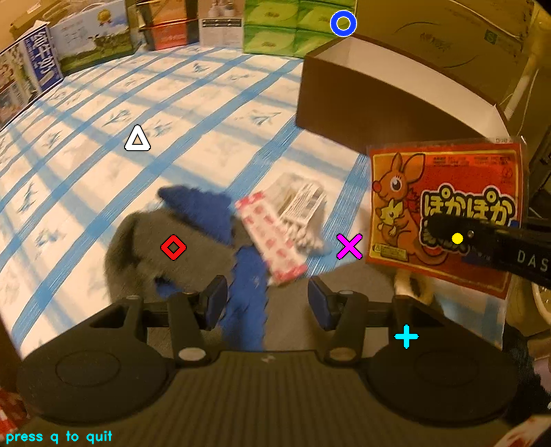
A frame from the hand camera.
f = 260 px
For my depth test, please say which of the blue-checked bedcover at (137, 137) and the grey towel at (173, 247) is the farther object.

the blue-checked bedcover

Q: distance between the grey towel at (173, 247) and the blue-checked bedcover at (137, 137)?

approximately 23.3 centimeters

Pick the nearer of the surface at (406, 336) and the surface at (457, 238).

the surface at (406, 336)

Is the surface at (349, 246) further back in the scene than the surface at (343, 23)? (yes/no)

no

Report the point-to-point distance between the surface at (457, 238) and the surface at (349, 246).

approximately 12.4 centimeters

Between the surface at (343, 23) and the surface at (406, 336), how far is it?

approximately 65.6 centimeters

